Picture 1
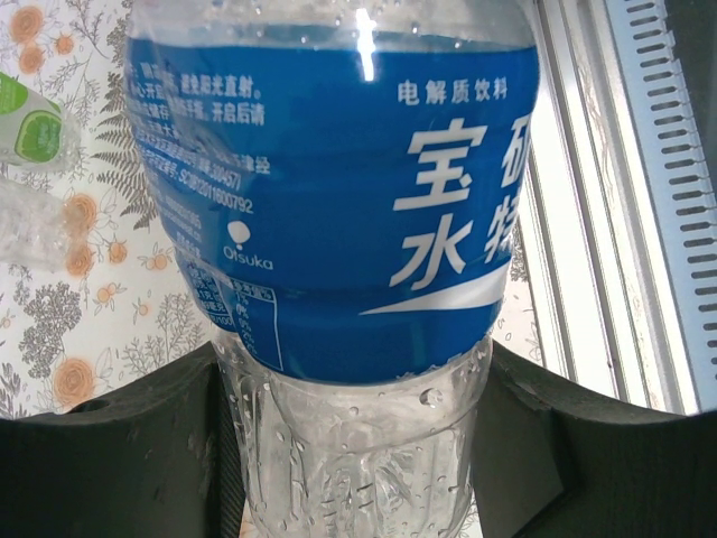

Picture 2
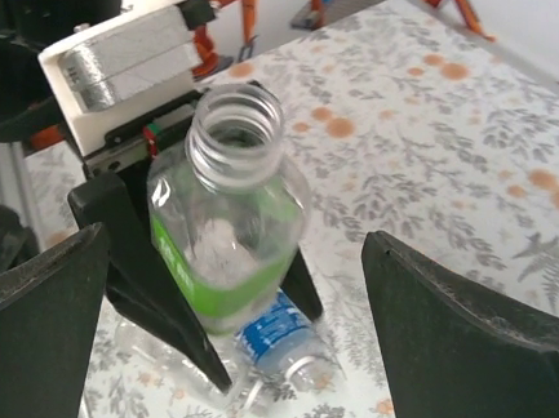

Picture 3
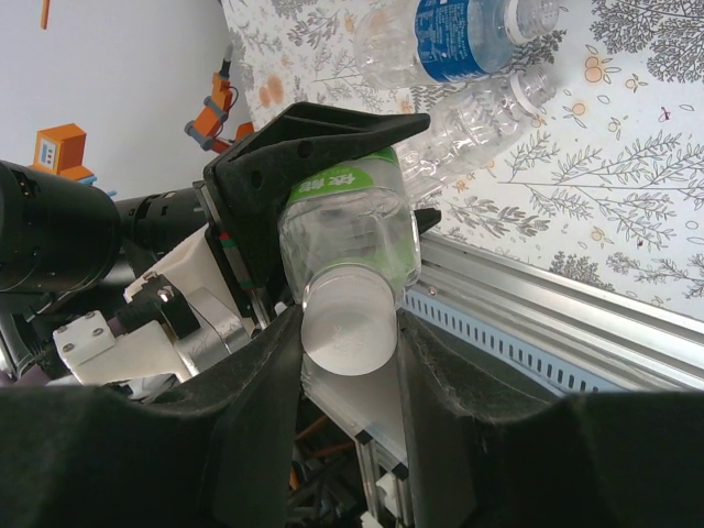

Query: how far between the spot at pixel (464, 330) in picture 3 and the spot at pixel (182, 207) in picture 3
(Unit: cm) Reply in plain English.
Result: About 37.4 cm, straight-line.
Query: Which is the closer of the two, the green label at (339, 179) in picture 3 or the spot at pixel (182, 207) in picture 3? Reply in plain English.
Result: Going with the green label at (339, 179) in picture 3.
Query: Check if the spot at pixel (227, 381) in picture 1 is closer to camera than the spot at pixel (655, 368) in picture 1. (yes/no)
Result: Yes.
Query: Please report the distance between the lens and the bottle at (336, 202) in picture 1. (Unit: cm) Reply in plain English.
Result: Approximately 5.8 cm.
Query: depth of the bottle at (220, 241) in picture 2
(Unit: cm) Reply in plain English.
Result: 19.3 cm, roughly.
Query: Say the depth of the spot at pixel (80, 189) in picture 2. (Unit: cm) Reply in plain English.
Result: About 19.6 cm from the camera.
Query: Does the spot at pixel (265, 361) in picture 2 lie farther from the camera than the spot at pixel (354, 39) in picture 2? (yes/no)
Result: No.
